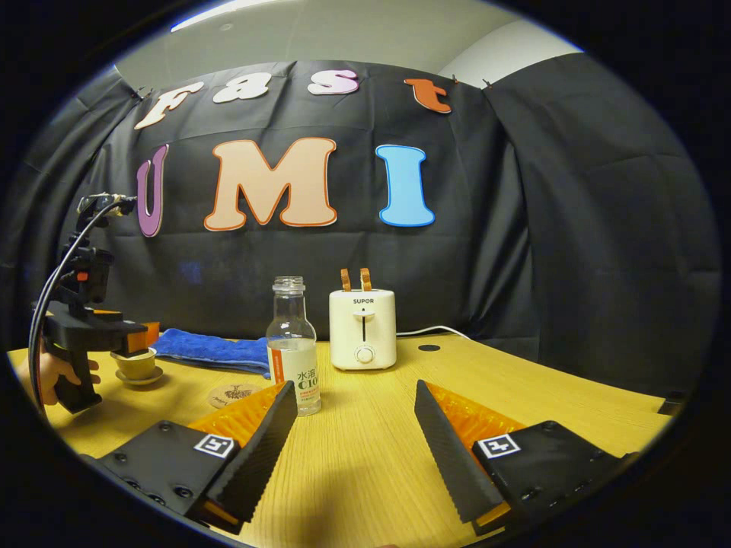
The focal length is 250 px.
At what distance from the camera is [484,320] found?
0.73 meters

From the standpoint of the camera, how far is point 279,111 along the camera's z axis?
0.62 meters

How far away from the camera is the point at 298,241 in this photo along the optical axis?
0.64 meters

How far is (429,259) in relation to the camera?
694mm

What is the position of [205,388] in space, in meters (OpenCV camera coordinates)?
(-0.271, 0.218, 0.302)

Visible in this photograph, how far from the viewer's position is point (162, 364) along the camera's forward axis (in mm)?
355

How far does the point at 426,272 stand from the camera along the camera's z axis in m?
0.70

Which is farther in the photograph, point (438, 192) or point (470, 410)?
point (438, 192)

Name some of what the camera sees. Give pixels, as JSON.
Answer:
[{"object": "water bottle", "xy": [292, 346]}]

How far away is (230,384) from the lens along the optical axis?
1.092 feet

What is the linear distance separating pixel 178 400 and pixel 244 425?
0.31 m

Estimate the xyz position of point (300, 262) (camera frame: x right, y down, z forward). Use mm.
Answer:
(-178, -35, 649)

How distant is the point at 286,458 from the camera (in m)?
0.17

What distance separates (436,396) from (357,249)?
58.0 cm

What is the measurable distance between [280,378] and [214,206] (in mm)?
600

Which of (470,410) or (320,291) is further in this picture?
(320,291)

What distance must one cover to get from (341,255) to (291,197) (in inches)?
9.25

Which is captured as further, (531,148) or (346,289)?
(531,148)
